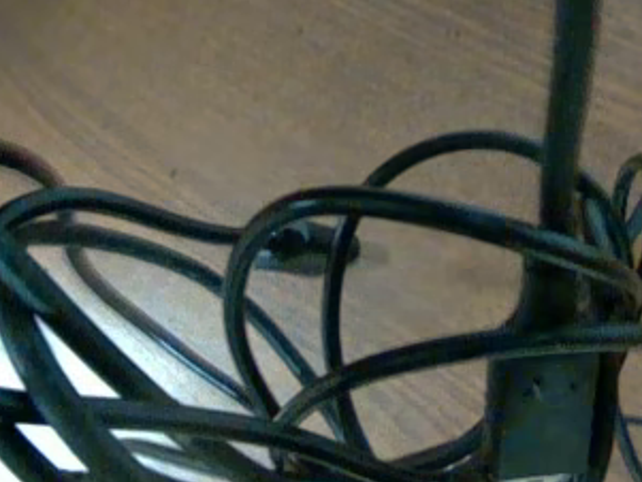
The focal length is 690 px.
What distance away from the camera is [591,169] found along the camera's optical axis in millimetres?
321

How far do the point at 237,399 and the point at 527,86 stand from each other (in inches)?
8.65

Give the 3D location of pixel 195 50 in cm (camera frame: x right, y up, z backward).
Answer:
(-8.3, 12.6, -45.3)

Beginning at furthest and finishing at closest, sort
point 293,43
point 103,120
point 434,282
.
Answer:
1. point 103,120
2. point 293,43
3. point 434,282

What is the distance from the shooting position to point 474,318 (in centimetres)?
32.7

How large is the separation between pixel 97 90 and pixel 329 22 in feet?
0.598

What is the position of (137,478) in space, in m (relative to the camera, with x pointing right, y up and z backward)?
(-0.023, -0.030, -0.086)

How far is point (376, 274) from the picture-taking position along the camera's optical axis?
355mm

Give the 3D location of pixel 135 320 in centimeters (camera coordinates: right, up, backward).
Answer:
(-11.3, -4.9, -41.8)

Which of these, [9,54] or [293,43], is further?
[9,54]

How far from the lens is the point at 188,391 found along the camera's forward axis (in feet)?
1.274

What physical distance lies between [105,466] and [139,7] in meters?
0.460

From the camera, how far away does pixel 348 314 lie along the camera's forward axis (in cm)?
35.6

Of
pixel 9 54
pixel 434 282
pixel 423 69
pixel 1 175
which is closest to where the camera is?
pixel 434 282

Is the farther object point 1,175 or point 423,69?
point 1,175

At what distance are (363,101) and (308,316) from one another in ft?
0.402

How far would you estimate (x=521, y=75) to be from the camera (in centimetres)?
34.7

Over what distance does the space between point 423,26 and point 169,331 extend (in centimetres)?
22.5

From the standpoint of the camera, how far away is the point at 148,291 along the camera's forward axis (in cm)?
42.0

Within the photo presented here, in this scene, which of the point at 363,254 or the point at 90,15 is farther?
the point at 90,15

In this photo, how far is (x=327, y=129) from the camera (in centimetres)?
39.0

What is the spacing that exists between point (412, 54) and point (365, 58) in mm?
28

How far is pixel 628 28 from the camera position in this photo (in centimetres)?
32.9
